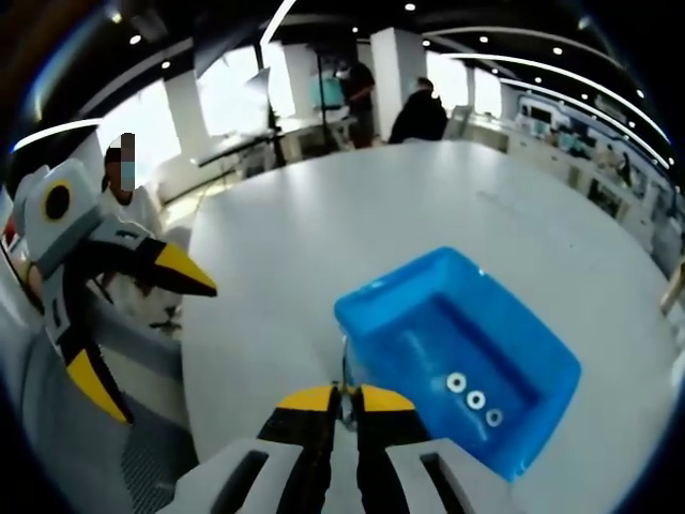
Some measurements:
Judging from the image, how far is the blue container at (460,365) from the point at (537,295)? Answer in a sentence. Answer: That's roughly 15.3 centimeters.
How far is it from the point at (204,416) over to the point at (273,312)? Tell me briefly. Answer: Roughly 13.1 centimeters in a straight line.
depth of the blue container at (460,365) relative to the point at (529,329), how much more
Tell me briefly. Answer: Around 3.2 centimeters, I think.
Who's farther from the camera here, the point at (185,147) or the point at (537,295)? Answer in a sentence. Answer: The more distant is the point at (185,147).
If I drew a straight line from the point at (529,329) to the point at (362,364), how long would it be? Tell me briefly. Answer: approx 14.1 centimeters
